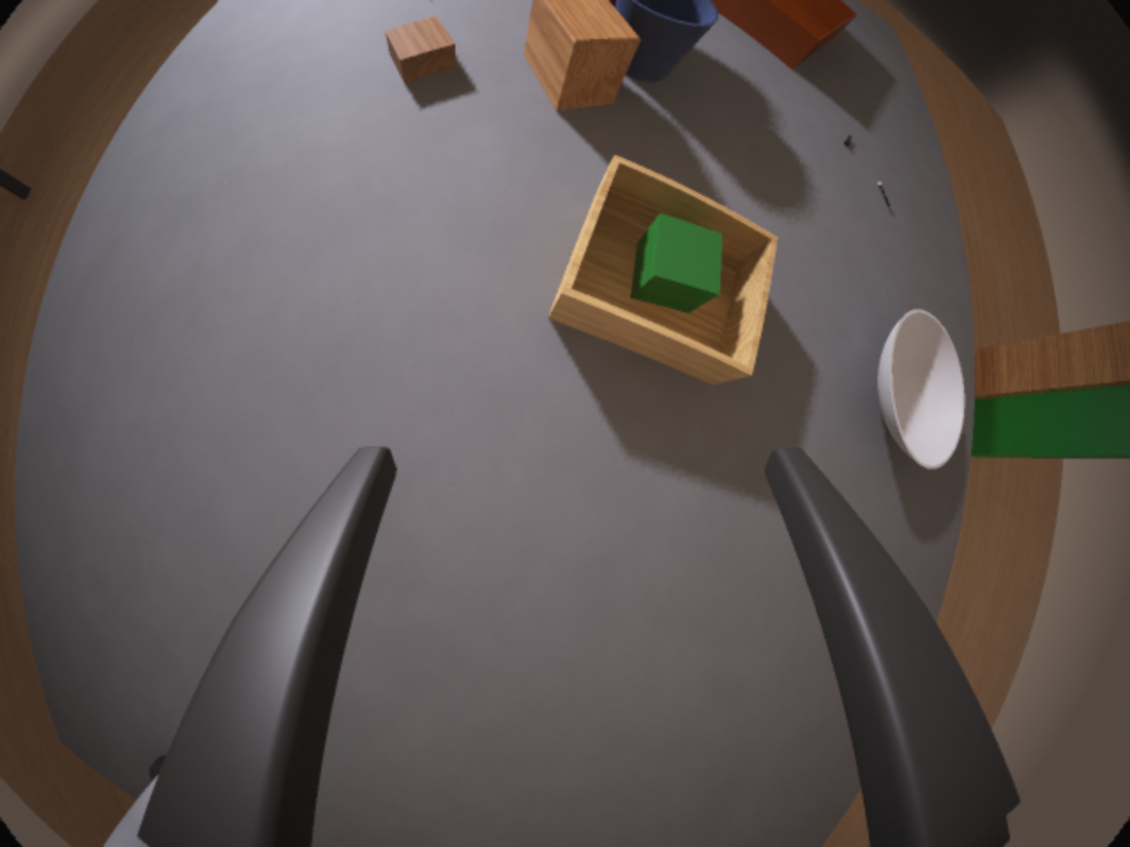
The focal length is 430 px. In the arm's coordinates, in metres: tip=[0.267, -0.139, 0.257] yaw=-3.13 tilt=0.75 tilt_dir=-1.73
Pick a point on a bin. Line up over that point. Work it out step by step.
Bin: at (615, 276)
Going straight down, the gripper lands at: (520, 446)
Gap right in the image ≈ 0.064 m
Gap up in the image ≈ 0.119 m
Image right, in the arm's axes = (cos(yaw), sin(yaw)) = (cos(-3.13), sin(-3.13)) = (-1.000, -0.012)
Image up, in the arm's axes = (-sin(yaw), cos(yaw)) = (0.012, -1.000)
Move = gap right × image right + gap up × image up = 0.064 × (-1.000, -0.012) + 0.119 × (0.012, -1.000) = (-0.063, -0.120) m
Goal = tip + move = (0.267, -0.139) + (-0.063, -0.120) = (0.204, -0.259) m
Length of the move = √((-0.063)² + (-0.120)²) = 0.136 m
Lined up already (within 0.02 m)? 0.136 ≥ 0.02, so no
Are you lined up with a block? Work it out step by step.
Block: at (677, 265)
Going straight down, the gripper lands at: (520, 446)
Gap right in the image ≈ 0.090 m
Gap up in the image ≈ 0.113 m
Image right, in the arm's axes = (cos(yaw), sin(yaw)) = (cos(-3.13), sin(-3.13)) = (-1.000, -0.012)
Image up, in the arm's axes = (-sin(yaw), cos(yaw)) = (0.012, -1.000)
Move = gap right × image right + gap up × image up = 0.090 × (-1.000, -0.012) + 0.113 × (0.012, -1.000) = (-0.089, -0.114) m
Goal = tip + move = (0.267, -0.139) + (-0.089, -0.114) = (0.178, -0.253) m
Length of the move = √((-0.089)² + (-0.114)²) = 0.145 m
Lined up (within 0.02 m)? 0.145 ≥ 0.02, so no
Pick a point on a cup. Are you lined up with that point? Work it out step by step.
Cup: at (664, 32)
Going straight down, the gripper lands at: (520, 446)
Gap right in the image ≈ 0.096 m
Gap up in the image ≈ 0.326 m
Image right, in the arm's axes = (cos(yaw), sin(yaw)) = (cos(-3.13), sin(-3.13)) = (-1.000, -0.012)
Image up, in the arm's axes = (-sin(yaw), cos(yaw)) = (0.012, -1.000)
Move = gap right × image right + gap up × image up = 0.096 × (-1.000, -0.012) + 0.326 × (0.012, -1.000) = (-0.092, -0.327) m
Goal = tip + move = (0.267, -0.139) + (-0.092, -0.327) = (0.175, -0.466) m
Length of the move = √((-0.092)² + (-0.327)²) = 0.340 m
Lined up (within 0.02 m)? 0.340 ≥ 0.02, so no
